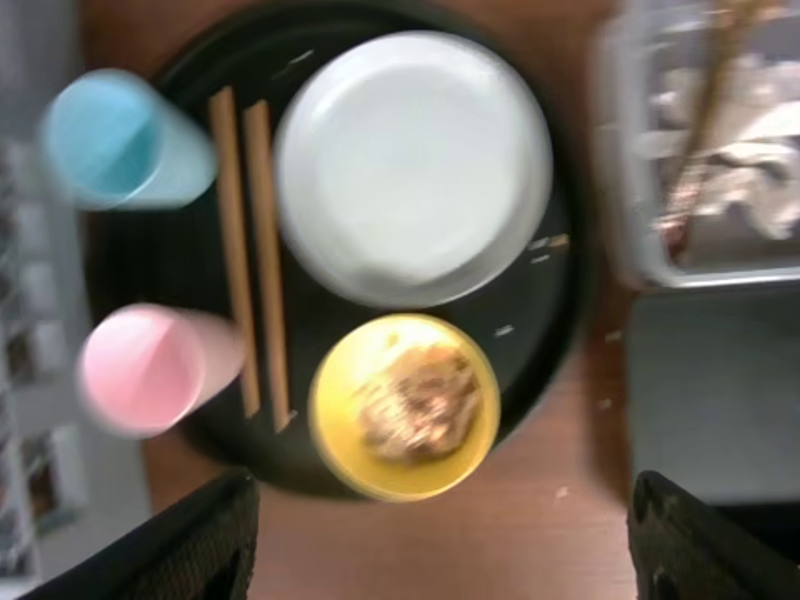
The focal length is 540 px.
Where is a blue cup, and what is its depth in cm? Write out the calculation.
Position in the image: (129, 150)
Opposite edges: (73, 201), (169, 105)
Apparent span = sqrt((169 - 73)^2 + (201 - 105)^2) = 136 px
Real span: about 8.5 cm
Distance from the camera = focal length * real span / apparent span = 540 * 8.5 / 136 = 33.8 cm
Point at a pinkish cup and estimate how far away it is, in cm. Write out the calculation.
Position in the image: (162, 359)
Opposite edges: (119, 310), (191, 410)
Apparent span = sqrt((191 - 119)^2 + (410 - 310)^2) = 123 px
Real span: about 7.6 cm
Distance from the camera = focal length * real span / apparent span = 540 * 7.6 / 123 = 33.4 cm
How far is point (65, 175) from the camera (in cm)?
33.2
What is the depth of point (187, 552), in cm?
7.0
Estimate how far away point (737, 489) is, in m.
0.382
